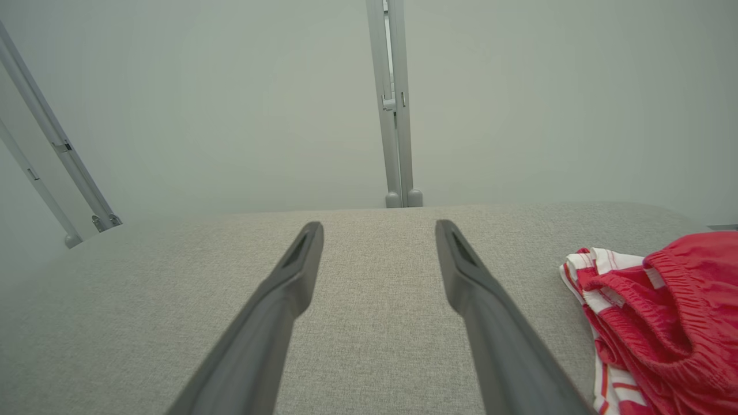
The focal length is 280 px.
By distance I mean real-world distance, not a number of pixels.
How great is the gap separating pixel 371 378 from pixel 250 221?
34.1 centimetres

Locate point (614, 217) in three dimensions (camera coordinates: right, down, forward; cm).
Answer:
(33.5, 1.4, 37.7)

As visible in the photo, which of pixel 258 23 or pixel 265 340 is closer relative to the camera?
pixel 265 340

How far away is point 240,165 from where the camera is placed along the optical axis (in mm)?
734

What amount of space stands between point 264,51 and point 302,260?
2.122ft

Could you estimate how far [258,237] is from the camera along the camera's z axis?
0.425 metres

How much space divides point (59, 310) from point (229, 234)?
22.2 cm

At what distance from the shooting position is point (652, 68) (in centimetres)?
50.6

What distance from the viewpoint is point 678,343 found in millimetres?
169

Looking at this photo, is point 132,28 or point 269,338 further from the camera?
point 132,28

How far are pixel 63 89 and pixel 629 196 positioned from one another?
56.24 inches

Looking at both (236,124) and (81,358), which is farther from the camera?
(236,124)

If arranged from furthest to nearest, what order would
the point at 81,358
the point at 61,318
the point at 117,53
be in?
the point at 117,53, the point at 61,318, the point at 81,358

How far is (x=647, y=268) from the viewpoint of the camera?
0.730ft

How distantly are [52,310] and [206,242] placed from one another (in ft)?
0.649

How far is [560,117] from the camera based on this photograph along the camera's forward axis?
22.54 inches

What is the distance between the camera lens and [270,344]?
0.216ft

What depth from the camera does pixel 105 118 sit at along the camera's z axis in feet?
2.396

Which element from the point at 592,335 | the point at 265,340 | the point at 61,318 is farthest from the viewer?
the point at 61,318

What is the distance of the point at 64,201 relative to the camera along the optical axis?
794mm

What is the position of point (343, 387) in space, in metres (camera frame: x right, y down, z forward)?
(-0.019, 0.140, 0.220)

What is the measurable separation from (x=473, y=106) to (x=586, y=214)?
0.311m

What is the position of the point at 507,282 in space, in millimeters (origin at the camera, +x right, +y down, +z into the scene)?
(142, 77, 287)
